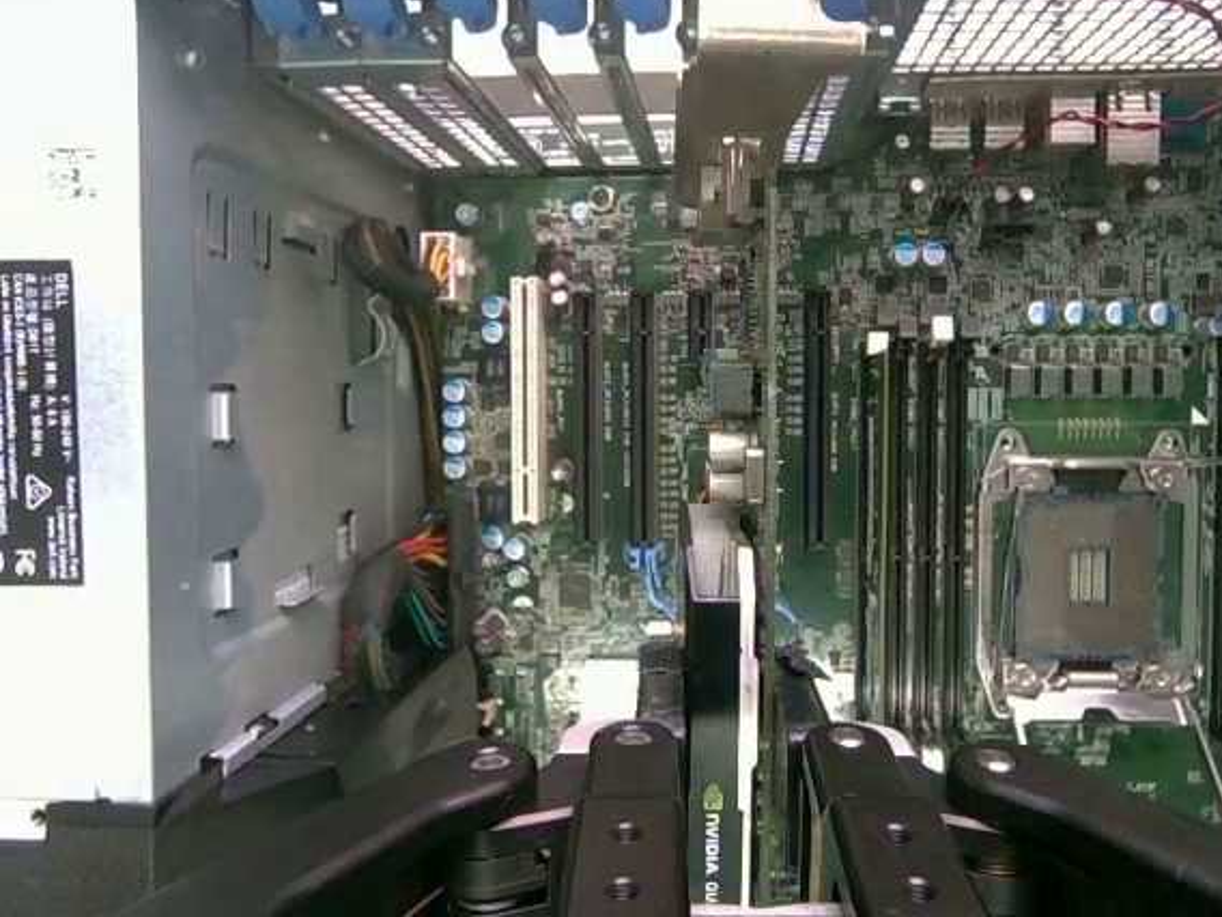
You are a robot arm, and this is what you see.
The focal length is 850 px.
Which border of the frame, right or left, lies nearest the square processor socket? right
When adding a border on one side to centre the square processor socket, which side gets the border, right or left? right
